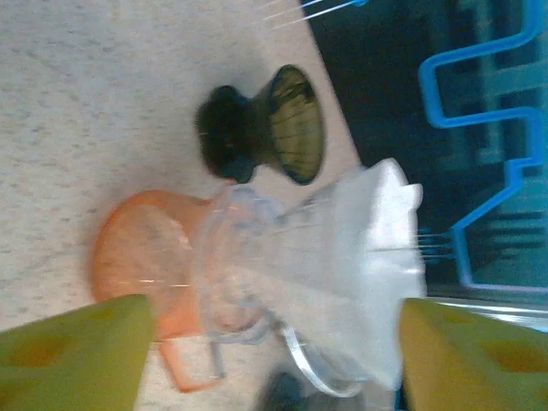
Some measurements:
Would the white paper coffee filter located at [365, 247] need a longer hook than the dark dripper located at [269, 126] to pull it in to the camera? Answer: no
Which would a tape measure from the camera show a bigger reading for, the dark dripper located at [269, 126] or the white paper coffee filter located at [365, 247]? Answer: the dark dripper
If I push the white paper coffee filter located at [365, 247] from its right side, will it move away from the centre or toward the centre of the photo? Answer: toward the centre
Would tapping the white paper coffee filter located at [365, 247] from the left move it closer to the middle of the image? Answer: no
